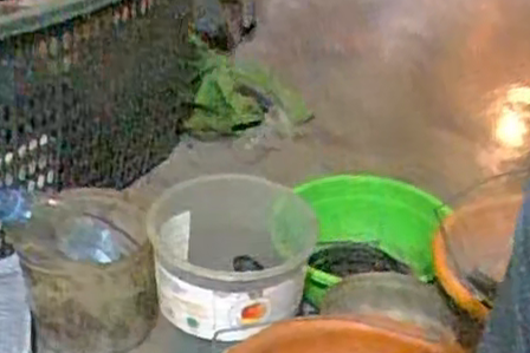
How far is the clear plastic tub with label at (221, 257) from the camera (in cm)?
87.8
